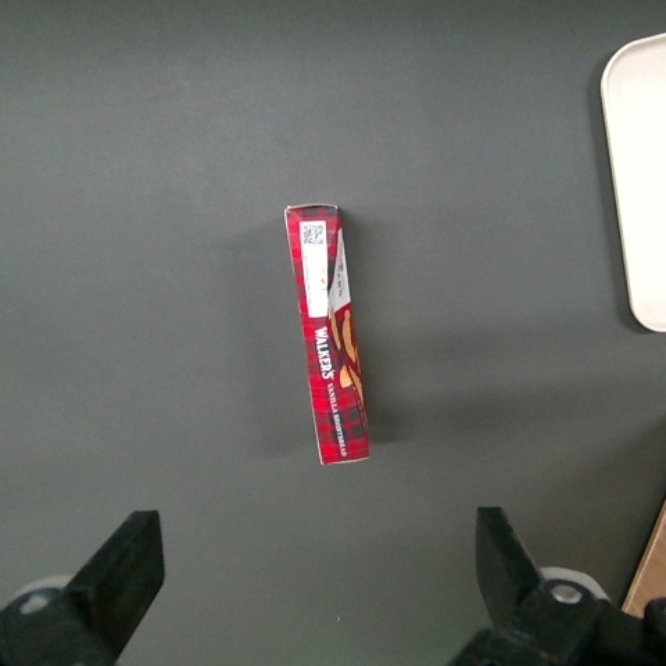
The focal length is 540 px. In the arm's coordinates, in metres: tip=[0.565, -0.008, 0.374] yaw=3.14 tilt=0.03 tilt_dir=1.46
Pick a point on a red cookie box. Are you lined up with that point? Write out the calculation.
Red cookie box: at (332, 333)
Going straight down, the gripper lands at: (338, 338)
Gap right in the picture ~ -0.005 m
Gap up in the picture ~ 0.006 m
Picture right, in the arm's axes = (cos(yaw), sin(yaw)) = (cos(3.14), sin(3.14)) = (-1.000, 0.002)
Picture up, in the arm's axes = (-sin(yaw), cos(yaw)) = (-0.002, -1.000)
Move = gap right * picture right + gap up * picture up = -0.005 * (-1.000, 0.002) + 0.006 * (-0.002, -1.000) = (0.005, -0.006) m
Goal = tip + move = (0.565, -0.008) + (0.005, -0.006) = (0.570, -0.014) m
Length of the move = sqrt(0.005**2 + (-0.006)**2) = 0.008 m
Lined up (within 0.02 m)? 0.008 < 0.02, so yes
